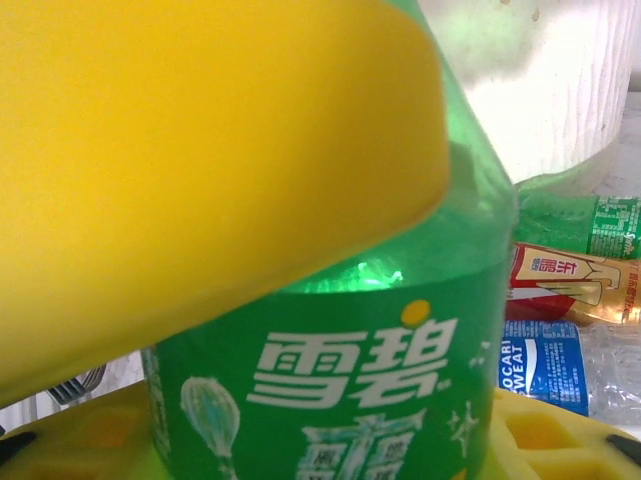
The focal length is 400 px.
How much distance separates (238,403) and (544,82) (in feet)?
1.091

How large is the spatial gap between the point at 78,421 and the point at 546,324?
0.878 feet

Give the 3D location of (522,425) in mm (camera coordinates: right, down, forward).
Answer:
(36, 33, 70)

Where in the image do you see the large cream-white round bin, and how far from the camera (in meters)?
(541, 81), 0.292 meters

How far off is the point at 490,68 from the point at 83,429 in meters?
0.321

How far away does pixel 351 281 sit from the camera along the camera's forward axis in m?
0.050

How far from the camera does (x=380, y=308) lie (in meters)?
0.050

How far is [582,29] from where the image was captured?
270 mm

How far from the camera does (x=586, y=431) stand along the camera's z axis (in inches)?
2.55

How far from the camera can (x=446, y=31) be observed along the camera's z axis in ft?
0.909

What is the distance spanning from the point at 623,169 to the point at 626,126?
7.8 centimetres

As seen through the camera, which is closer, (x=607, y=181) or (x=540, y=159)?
(x=540, y=159)

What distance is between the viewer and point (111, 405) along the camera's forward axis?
0.072m

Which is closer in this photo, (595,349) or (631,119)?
(595,349)

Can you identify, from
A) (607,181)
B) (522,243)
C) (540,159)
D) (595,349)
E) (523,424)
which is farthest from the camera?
(607,181)

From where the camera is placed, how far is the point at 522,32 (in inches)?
10.52

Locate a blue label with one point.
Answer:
(546, 365)

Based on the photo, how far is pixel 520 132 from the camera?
0.324 m

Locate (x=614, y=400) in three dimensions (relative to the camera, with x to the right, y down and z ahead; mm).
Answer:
(165, 88, 219)
